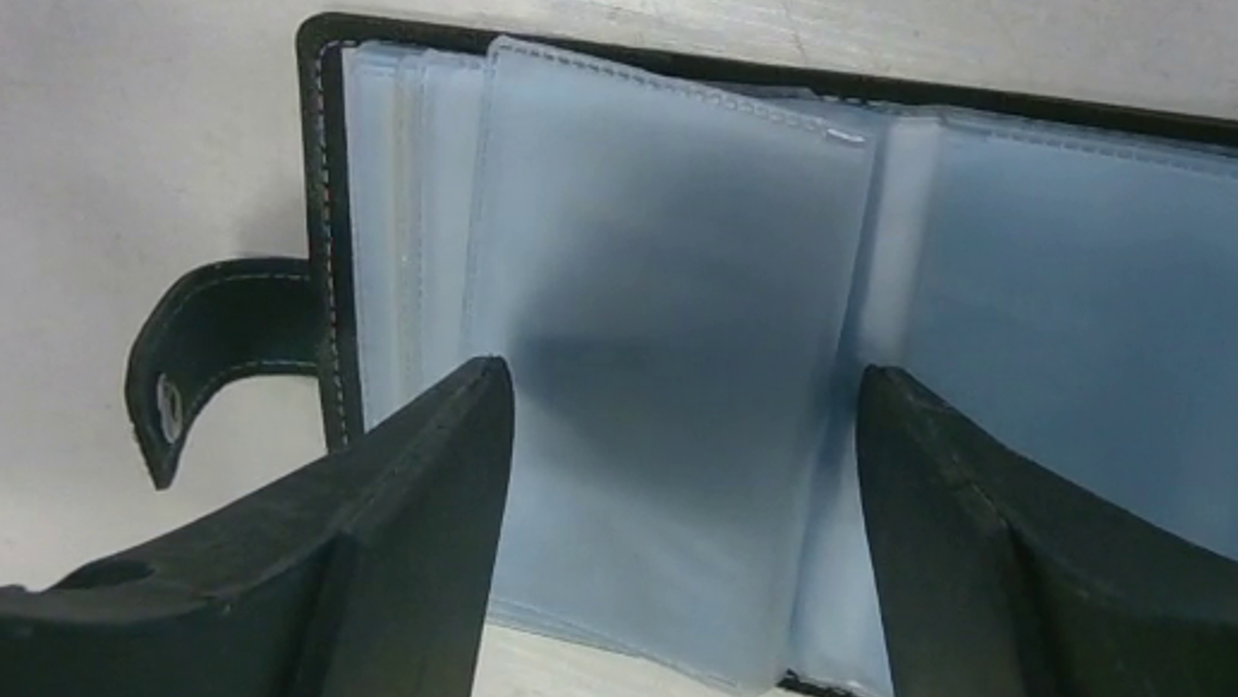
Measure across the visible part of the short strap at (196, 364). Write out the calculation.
Physical size ≈ 3.4 cm
Opposite edges: (130, 416), (312, 275)
Apparent size = √((312 - 130)² + (416 - 275)²) = 230 px
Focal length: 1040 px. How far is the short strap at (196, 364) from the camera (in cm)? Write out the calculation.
Depth = focal length × physical size / apparent size = 1040 × 3.4 / 230 = 15.4 cm
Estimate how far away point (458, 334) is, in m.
0.159
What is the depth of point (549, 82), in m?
0.140
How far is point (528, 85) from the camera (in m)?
0.141
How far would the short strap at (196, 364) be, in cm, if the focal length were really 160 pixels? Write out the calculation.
Depth = focal length × physical size / apparent size = 160 × 3.4 / 230 = 2.4 cm
